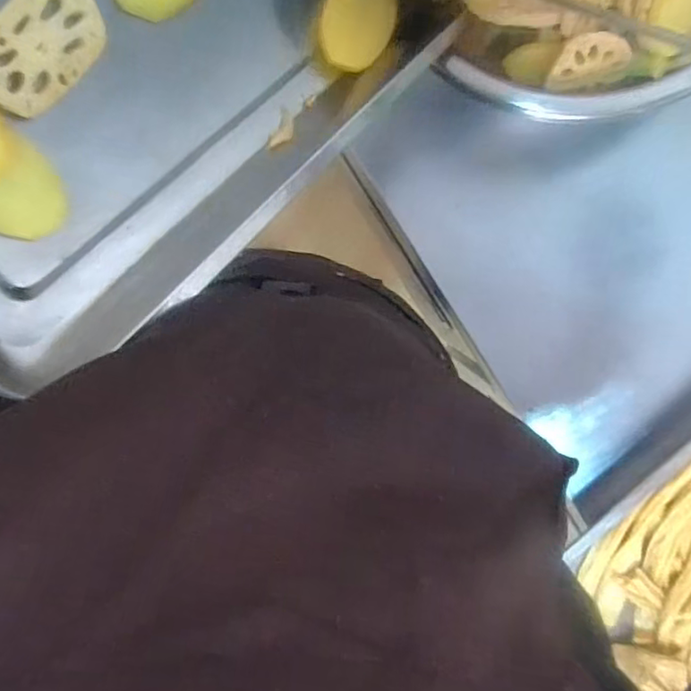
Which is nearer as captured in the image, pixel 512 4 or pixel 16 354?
pixel 16 354

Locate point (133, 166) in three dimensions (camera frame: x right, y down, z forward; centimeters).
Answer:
(-12.5, -10.5, 34.5)

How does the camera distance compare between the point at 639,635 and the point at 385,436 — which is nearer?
the point at 385,436

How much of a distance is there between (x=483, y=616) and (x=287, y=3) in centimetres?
38.7

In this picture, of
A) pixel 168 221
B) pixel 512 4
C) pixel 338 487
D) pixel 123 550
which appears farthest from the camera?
pixel 512 4

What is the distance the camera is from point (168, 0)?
33.6 centimetres

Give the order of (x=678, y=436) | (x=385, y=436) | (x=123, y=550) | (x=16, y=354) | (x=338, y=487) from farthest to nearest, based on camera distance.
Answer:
(x=678, y=436) > (x=16, y=354) > (x=385, y=436) > (x=338, y=487) > (x=123, y=550)

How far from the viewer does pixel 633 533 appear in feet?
2.022

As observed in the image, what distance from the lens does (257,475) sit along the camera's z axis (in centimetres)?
23.8

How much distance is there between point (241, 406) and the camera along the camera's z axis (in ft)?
0.867

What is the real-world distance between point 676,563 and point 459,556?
495mm

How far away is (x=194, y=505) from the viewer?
0.705ft

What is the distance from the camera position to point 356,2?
434mm

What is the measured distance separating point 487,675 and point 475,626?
0.017 m

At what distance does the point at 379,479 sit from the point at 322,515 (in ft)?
0.110

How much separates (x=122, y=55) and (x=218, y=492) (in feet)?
0.830

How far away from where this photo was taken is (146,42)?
0.336 metres

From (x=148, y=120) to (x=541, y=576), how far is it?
1.022 ft

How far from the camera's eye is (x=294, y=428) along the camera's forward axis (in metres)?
0.265

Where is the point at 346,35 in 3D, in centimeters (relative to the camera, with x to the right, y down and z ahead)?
(0.1, -22.7, 43.2)

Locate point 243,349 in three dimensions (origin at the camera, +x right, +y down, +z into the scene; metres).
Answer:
(-0.051, 0.002, 0.293)

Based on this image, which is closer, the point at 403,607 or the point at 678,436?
the point at 403,607

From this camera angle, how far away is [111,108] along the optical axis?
0.329 metres
